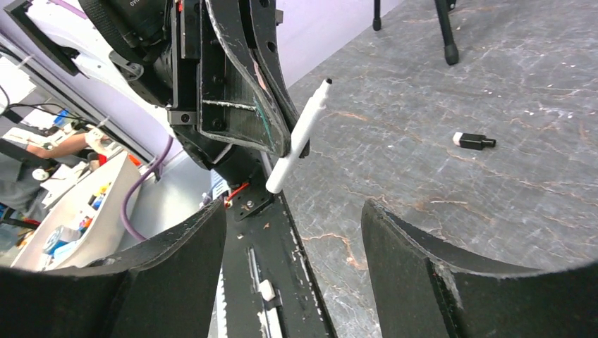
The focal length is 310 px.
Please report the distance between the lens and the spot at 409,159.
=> 36.5 cm
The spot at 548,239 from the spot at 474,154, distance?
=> 11.1 cm
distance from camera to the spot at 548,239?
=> 23.5 cm
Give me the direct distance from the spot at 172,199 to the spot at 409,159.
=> 49.7 cm
